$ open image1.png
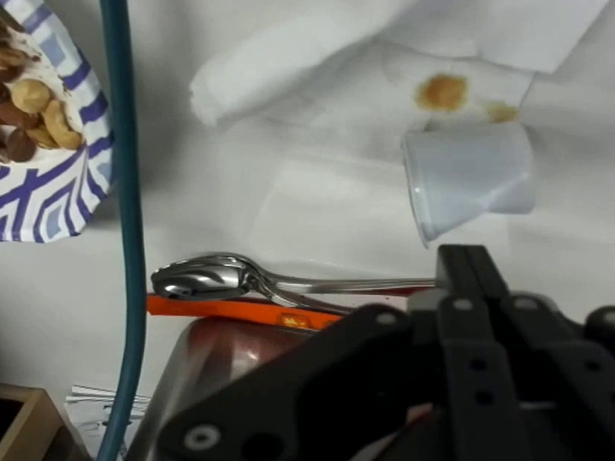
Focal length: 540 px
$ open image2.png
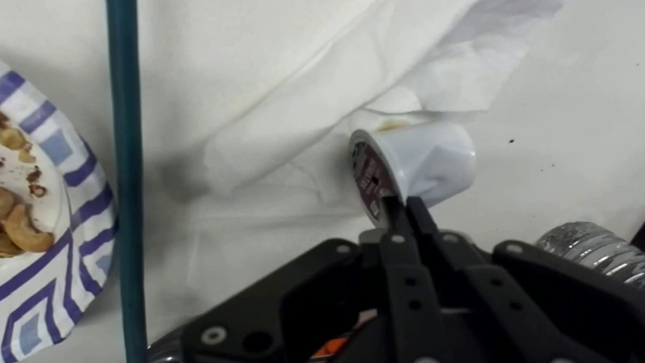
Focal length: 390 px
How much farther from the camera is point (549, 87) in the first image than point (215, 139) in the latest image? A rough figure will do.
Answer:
2 inches
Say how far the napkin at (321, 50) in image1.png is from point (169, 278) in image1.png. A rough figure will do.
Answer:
7 inches
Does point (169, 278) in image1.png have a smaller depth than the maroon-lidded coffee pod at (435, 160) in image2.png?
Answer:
No
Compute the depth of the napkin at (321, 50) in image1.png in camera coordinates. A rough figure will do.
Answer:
7 inches
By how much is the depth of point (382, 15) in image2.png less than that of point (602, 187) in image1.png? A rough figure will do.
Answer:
3 inches
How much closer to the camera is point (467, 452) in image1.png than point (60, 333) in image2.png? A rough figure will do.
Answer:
3 inches
